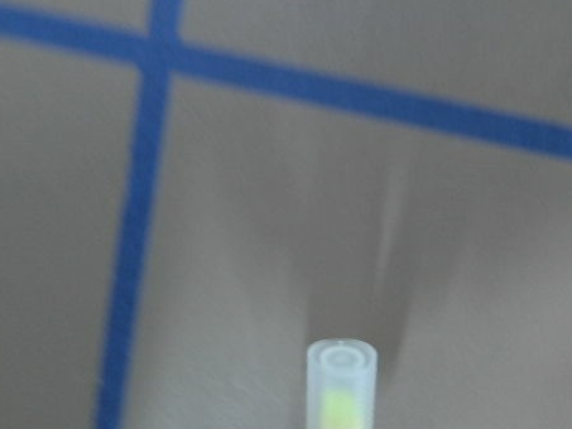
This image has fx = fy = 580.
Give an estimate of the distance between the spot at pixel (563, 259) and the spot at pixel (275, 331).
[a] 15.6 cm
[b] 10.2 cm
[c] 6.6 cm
b
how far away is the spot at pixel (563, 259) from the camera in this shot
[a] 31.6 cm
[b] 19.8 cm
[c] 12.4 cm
b
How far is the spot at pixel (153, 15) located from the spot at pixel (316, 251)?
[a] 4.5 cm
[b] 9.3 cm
b
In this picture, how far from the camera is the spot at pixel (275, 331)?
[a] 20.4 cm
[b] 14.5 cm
a
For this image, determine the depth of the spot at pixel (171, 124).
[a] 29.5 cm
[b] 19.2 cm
b
